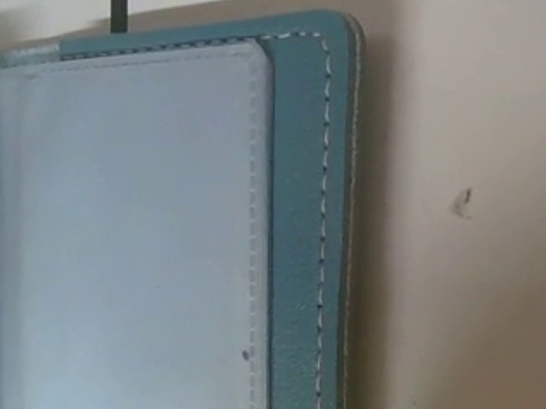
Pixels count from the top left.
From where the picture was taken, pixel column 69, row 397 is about 117 mm away.
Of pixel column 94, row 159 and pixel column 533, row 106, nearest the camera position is pixel column 533, row 106.
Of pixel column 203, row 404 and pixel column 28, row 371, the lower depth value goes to pixel column 203, row 404.
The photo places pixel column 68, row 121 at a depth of 116 mm.
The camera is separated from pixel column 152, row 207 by 105 mm.
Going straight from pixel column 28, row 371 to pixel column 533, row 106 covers 95 mm.
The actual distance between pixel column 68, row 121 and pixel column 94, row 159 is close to 9 mm.
